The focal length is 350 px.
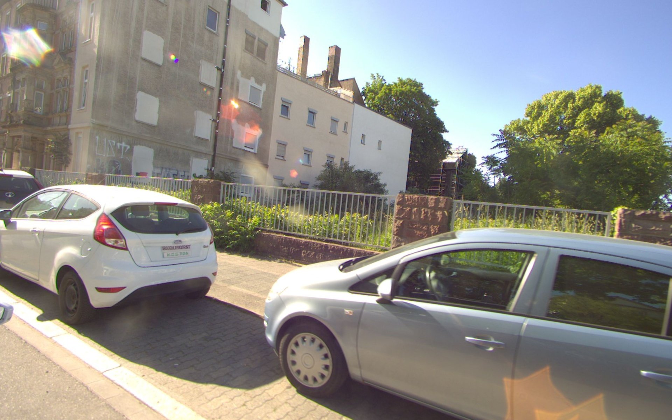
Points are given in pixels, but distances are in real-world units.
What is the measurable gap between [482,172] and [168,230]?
20416 millimetres

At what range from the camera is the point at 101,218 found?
147 inches

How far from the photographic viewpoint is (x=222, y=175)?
2640 cm

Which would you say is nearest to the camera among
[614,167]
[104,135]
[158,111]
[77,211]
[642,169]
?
[77,211]

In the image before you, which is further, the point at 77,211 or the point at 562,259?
the point at 77,211

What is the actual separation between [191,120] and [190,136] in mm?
1039

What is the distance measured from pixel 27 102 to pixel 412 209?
2715cm

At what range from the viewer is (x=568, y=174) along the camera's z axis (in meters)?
12.9

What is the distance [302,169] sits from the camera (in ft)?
108

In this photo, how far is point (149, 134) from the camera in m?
21.6

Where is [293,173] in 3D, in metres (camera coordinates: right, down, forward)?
(-4.12, -4.11, 32.27)

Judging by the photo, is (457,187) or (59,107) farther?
(457,187)

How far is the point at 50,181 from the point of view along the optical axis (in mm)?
15570

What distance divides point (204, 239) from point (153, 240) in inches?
25.9

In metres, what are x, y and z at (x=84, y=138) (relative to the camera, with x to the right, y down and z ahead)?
(-14.21, -4.39, 19.37)

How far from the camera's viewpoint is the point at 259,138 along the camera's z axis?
95.8ft

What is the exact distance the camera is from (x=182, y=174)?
23.8 meters

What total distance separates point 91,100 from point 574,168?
2360 centimetres

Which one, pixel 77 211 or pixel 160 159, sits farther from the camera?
pixel 160 159

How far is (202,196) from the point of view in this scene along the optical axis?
992cm

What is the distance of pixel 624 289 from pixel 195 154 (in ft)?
84.4

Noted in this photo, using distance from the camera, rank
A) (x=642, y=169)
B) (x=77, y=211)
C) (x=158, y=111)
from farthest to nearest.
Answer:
(x=158, y=111), (x=642, y=169), (x=77, y=211)

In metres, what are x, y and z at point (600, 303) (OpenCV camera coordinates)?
(1.50, 0.46, 1.97)
